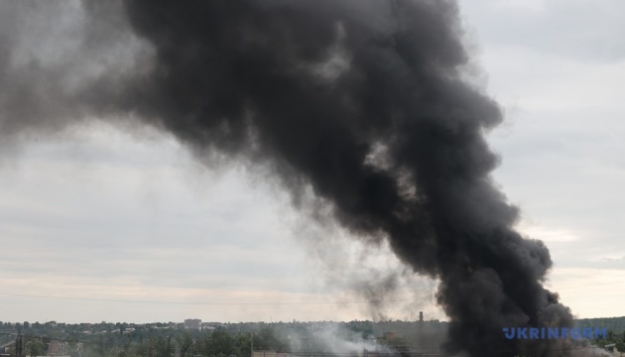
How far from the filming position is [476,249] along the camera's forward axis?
76125 millimetres

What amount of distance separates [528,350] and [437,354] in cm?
1021

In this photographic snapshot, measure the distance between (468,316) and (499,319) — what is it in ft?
11.2

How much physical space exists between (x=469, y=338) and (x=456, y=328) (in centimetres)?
175

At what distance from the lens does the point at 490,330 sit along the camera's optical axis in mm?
72750

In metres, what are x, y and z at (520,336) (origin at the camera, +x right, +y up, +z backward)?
(18.26, -13.90, -71.88)

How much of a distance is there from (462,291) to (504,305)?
3868 millimetres

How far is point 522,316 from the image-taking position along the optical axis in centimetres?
7250

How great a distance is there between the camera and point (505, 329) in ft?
235

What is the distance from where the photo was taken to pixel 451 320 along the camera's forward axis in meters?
76.8

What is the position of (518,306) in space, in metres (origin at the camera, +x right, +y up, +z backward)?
(18.54, -11.57, -73.69)

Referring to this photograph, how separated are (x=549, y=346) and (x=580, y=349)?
153 inches

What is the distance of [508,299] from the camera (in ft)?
242

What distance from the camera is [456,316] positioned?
76250 mm

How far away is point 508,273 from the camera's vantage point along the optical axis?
74.2 m

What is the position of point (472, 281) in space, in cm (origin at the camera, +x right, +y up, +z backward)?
(1450, -929, -7406)

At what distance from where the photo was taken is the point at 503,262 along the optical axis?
74.4 m

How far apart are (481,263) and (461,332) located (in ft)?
21.9
